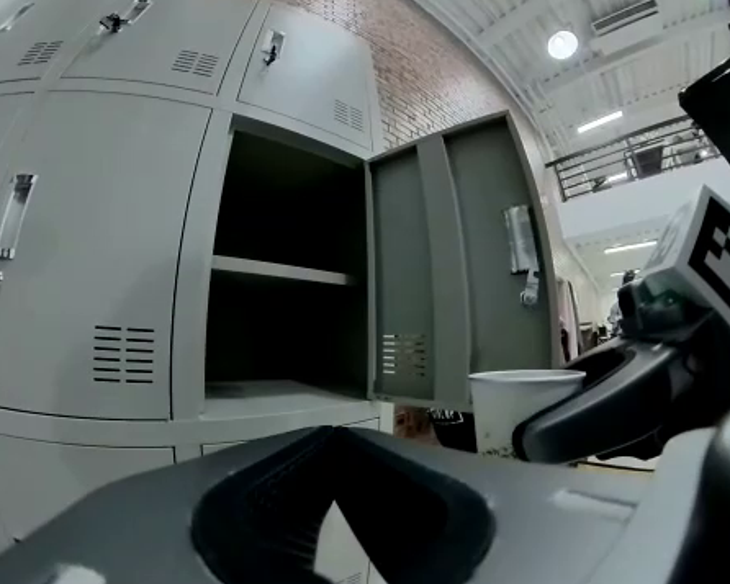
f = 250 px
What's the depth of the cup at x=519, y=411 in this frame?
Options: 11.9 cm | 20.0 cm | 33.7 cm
11.9 cm
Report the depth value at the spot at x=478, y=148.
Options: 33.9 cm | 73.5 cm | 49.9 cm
33.9 cm
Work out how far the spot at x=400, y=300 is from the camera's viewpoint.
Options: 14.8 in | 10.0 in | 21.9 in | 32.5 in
14.8 in
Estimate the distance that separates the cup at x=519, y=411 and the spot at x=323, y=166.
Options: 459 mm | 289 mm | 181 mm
459 mm
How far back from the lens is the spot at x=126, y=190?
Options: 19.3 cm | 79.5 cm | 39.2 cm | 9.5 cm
19.3 cm
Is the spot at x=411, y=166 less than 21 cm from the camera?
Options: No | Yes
No
